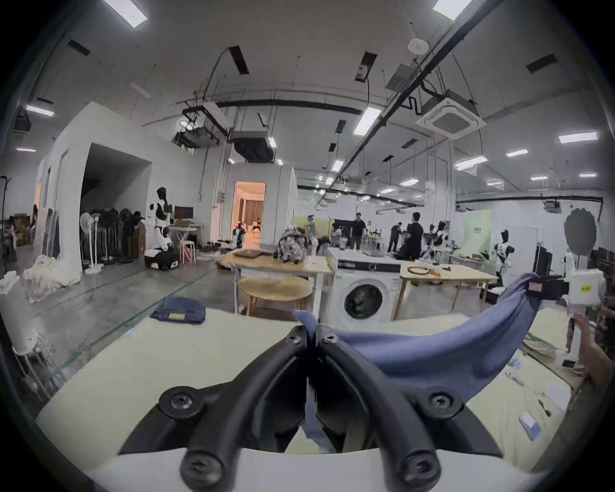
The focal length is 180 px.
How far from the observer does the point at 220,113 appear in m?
3.06

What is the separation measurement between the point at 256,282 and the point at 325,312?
2.524 feet

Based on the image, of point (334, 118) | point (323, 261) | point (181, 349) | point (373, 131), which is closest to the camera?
point (181, 349)

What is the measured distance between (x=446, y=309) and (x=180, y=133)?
773.9 centimetres

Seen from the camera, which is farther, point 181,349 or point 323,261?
point 323,261

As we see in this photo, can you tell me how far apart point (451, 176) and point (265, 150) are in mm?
6947

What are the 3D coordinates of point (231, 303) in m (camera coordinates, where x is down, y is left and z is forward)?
(0.741, 0.987, 2.163)

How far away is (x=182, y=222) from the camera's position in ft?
14.04

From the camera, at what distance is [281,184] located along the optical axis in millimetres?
6197

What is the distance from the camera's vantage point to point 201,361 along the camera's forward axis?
0.50 m

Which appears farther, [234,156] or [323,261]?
[234,156]

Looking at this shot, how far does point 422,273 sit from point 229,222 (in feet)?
20.29

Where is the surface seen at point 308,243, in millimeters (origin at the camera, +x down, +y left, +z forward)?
(-54, -6, 2854)

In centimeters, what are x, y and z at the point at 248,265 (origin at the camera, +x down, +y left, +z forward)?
(15.0, 47.6, 141.5)

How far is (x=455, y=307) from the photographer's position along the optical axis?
2.38 m

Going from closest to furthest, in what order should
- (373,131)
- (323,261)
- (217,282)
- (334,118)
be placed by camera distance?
(323,261) < (217,282) < (373,131) < (334,118)

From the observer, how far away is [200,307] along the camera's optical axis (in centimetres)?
84.5

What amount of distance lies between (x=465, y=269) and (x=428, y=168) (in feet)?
18.94

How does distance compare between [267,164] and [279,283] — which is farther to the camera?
[267,164]

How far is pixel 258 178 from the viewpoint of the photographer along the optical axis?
6.11 meters

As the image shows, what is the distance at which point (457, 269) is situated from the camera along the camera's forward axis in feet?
6.45

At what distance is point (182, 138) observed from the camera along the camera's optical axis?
159.56 inches

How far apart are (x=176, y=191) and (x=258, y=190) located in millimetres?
2891
